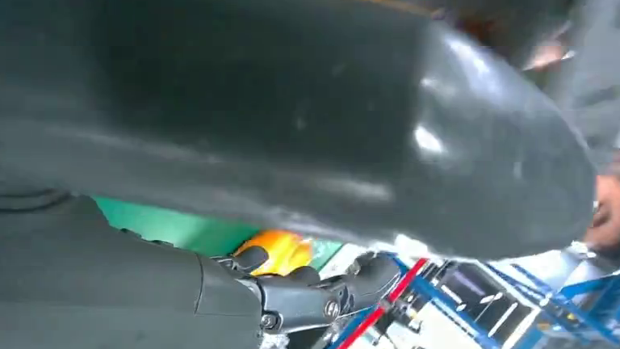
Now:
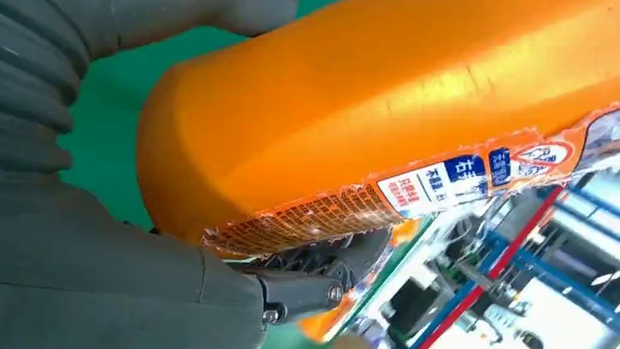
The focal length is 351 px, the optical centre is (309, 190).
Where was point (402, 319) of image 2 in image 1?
[298, 345]
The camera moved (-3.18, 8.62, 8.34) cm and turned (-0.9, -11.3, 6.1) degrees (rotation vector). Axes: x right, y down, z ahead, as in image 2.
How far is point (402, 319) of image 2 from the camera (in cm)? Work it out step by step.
In image 1: (298, 345)
Lens distortion: small
Corrected for the turn = (298, 345) rotated by (0.9, 11.3, -6.1) degrees = (384, 338)
Shift in y = 338 - 319 = 19 px
Pixels from centre = 338 - 190 = 148 px
Depth = (focal length · move down - pixels from centre · move ahead) / shift = (351 · 8.62 - 148 · 8.34) / 19 = (3025.62 - 1234.32) / 19 = 1791.3 / 19 = 94.3 cm
